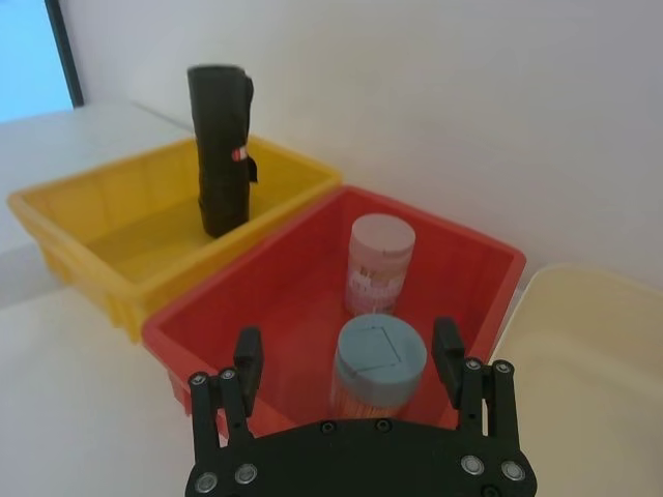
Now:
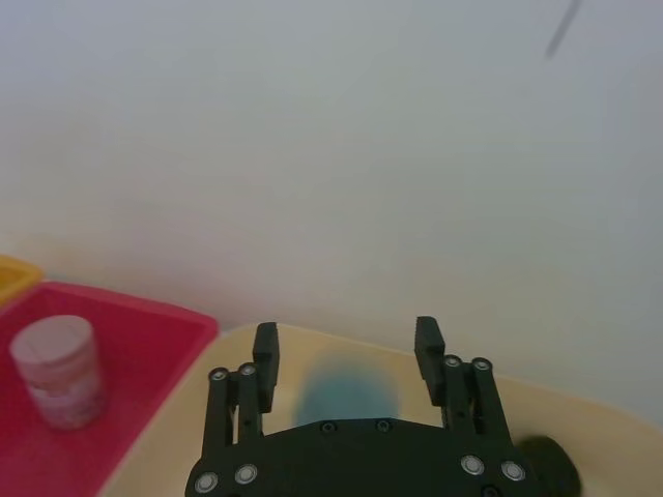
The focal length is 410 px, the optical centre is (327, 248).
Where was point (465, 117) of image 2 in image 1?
out of view
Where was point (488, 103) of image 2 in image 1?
out of view
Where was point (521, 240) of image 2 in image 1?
out of view
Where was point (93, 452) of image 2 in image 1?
hidden
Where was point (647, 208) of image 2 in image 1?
out of view
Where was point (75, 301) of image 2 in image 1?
[375, 207]
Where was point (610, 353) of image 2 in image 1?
out of view
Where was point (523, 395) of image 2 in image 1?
out of view
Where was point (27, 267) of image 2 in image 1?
[329, 170]
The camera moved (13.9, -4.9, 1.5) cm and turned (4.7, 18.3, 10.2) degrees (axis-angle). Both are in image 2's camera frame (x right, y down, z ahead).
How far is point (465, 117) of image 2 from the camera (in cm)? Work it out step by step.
Same point in image 1: out of view, so can't triangulate
Estimated depth: about 27.5 cm
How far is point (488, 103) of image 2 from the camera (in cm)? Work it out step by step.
Same point in image 1: out of view, so can't triangulate
Estimated depth: about 26.6 cm
